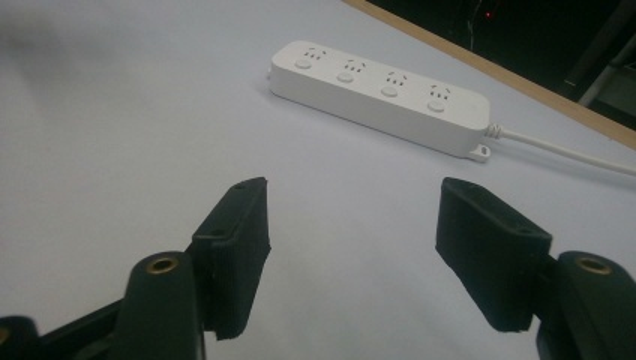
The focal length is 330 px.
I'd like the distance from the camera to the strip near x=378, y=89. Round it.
29 centimeters.
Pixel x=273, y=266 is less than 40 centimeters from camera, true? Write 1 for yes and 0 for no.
1
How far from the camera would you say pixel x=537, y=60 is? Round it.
171 centimeters.
